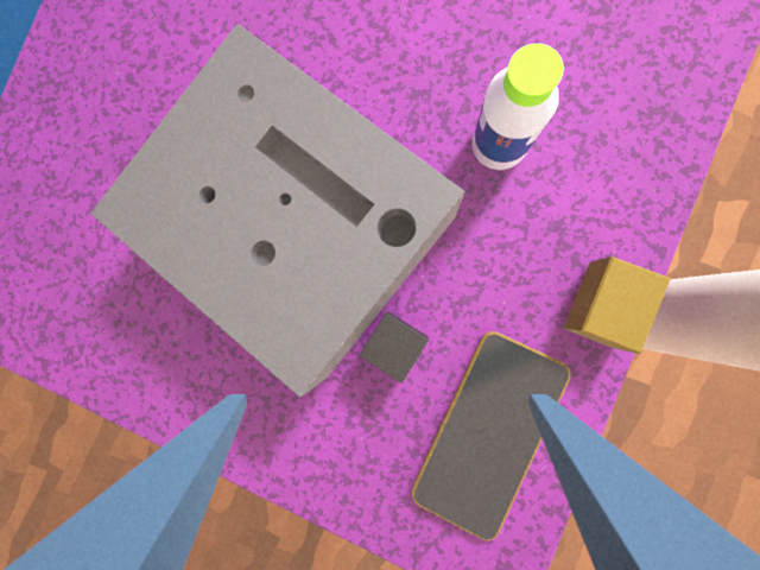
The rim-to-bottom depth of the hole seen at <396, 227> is 2.1 centimetres.
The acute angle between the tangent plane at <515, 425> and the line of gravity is 90 deg.
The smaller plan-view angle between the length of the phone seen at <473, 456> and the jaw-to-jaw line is 65 deg.
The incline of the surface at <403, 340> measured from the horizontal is 0 deg.
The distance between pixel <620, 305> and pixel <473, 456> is 15.3 centimetres.
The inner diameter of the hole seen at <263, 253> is 1.7 centimetres.
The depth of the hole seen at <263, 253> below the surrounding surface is 1.0 centimetres.
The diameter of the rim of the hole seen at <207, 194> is 1.2 centimetres.
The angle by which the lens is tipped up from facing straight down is 7 deg.
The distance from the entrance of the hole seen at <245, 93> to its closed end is 0.5 centimetres.
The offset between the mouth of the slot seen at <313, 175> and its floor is 1.4 centimetres.
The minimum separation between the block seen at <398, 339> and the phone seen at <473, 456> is 3.8 centimetres.
